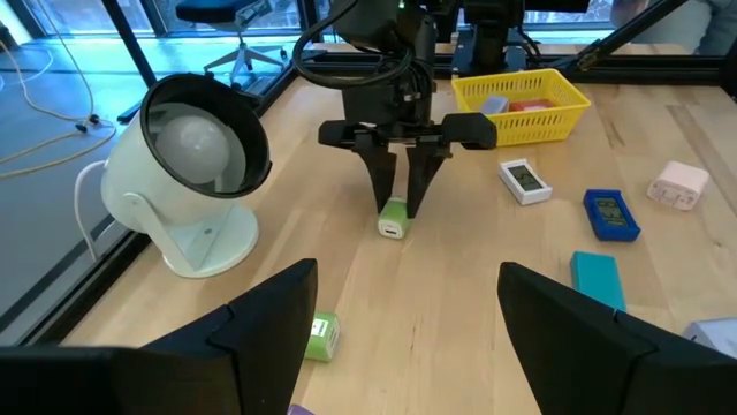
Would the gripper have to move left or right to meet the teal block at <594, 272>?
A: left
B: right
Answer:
B: right
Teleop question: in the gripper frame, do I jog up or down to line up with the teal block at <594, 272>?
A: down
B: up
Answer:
A: down
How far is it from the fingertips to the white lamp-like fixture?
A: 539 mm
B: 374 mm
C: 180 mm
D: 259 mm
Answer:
D: 259 mm
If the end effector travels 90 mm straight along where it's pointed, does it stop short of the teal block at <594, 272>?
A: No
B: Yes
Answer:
B: Yes
